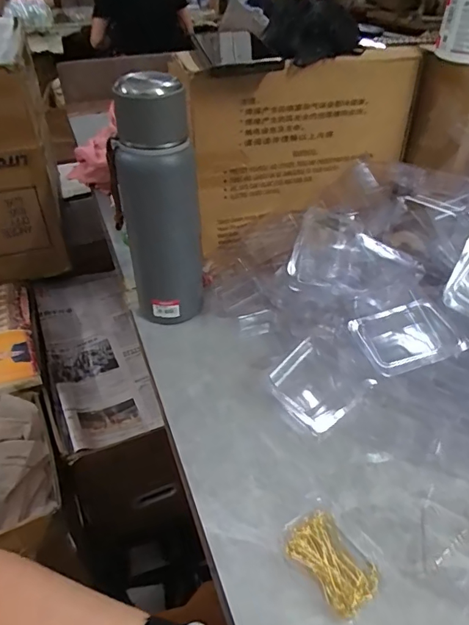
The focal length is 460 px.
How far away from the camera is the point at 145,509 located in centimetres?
101.4

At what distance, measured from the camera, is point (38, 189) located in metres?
1.028

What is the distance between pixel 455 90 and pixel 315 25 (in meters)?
0.185

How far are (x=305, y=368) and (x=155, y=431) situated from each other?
442 millimetres

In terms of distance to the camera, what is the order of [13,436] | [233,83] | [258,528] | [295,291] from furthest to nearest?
1. [13,436]
2. [295,291]
3. [233,83]
4. [258,528]

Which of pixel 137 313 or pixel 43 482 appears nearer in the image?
pixel 137 313

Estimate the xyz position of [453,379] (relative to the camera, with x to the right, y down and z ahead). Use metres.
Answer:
(0.226, 0.070, 0.476)

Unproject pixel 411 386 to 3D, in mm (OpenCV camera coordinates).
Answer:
(189, 79, 492)

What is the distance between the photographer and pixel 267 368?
51.6 cm

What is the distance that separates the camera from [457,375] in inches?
18.67

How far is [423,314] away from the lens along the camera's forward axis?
0.470 m

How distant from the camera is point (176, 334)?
584mm

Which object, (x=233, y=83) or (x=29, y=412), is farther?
(x=29, y=412)

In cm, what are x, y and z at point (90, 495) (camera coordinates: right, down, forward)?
(-29.5, 37.6, 94.5)

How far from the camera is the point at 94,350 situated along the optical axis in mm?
1057

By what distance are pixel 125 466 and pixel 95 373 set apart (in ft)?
0.700

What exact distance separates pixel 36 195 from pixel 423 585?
101.6 centimetres

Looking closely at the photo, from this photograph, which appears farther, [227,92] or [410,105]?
[410,105]

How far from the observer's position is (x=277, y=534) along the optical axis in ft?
1.238

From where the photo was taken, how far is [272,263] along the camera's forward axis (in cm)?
59.8

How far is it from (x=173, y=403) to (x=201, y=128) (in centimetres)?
31.3

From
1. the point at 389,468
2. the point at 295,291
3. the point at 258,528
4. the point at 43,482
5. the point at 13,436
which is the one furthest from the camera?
the point at 43,482

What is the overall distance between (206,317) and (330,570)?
33.0cm
